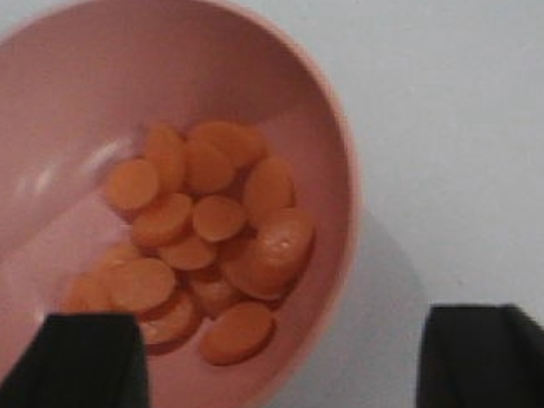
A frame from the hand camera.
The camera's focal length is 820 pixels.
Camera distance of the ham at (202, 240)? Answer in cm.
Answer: 27.7 centimeters
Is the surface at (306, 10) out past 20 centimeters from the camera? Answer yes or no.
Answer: Yes
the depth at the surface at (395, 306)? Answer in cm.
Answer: 27.7 centimeters
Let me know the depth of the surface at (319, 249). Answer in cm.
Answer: 25.9 centimeters
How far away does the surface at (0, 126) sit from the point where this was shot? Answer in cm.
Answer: 28.3 centimeters
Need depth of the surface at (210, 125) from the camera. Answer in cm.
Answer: 29.0 centimeters
